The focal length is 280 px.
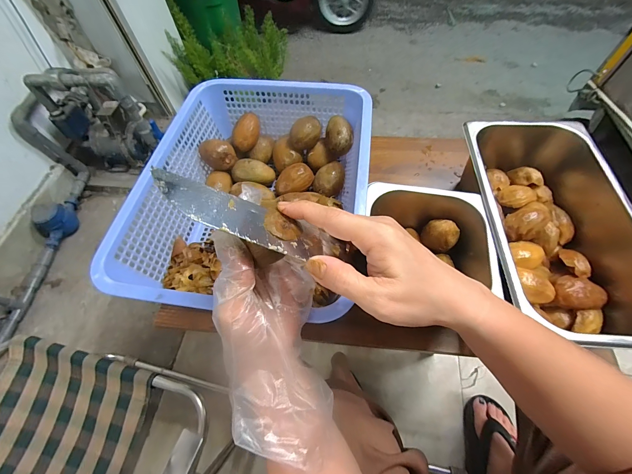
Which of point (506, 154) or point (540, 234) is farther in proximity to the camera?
point (506, 154)

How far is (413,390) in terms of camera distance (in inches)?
29.41

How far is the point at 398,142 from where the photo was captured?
1.800ft

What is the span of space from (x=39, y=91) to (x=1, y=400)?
854 mm

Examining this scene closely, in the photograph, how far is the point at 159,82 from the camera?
1220mm

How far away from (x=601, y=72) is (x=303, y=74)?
154.3 cm

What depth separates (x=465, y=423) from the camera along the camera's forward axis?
0.68 m

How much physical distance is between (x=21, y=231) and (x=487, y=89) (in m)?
2.50

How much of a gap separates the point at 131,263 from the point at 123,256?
15mm

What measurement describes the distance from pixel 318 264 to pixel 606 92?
5.142ft

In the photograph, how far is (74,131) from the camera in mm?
997

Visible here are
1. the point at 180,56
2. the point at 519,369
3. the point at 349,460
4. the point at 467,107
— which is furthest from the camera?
the point at 467,107

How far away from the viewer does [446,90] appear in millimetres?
1890

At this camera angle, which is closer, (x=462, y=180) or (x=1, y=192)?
(x=462, y=180)

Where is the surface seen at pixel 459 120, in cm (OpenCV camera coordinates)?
(67.2, -54.7, 129.8)

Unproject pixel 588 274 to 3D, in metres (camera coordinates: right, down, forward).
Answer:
(0.345, 0.047, 0.350)

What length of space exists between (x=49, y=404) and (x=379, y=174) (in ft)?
2.40

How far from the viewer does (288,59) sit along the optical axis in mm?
2035

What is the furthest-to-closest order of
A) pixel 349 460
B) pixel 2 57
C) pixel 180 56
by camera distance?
pixel 180 56
pixel 2 57
pixel 349 460

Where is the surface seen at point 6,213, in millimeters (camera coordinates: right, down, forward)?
(-1009, -76, 902)

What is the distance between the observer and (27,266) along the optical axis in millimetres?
967

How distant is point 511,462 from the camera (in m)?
0.53
